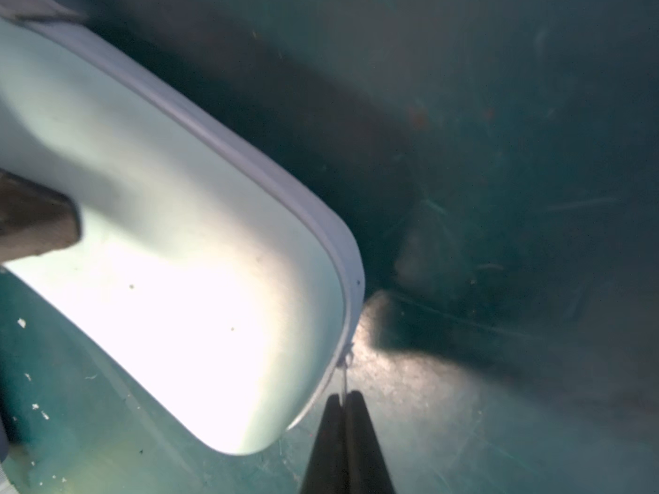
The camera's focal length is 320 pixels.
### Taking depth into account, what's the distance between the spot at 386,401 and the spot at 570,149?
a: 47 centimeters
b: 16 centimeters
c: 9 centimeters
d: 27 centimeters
c

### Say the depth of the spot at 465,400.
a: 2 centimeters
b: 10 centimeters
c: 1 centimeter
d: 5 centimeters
b

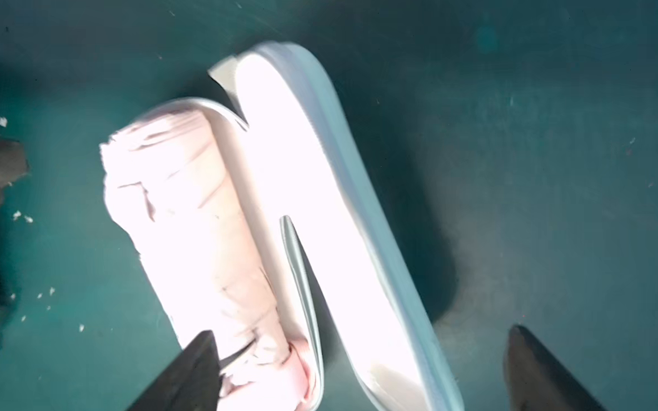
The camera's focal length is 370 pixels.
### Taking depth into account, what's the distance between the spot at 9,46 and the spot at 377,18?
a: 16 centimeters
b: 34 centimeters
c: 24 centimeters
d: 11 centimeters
c

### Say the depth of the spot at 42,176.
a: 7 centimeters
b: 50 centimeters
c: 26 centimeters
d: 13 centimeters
c

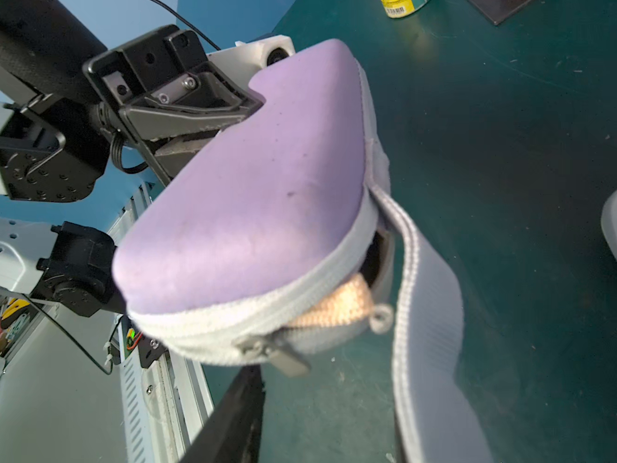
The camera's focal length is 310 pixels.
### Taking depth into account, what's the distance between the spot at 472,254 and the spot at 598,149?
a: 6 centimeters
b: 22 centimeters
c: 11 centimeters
c

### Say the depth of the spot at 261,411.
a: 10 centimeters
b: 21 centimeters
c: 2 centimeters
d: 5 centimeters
a

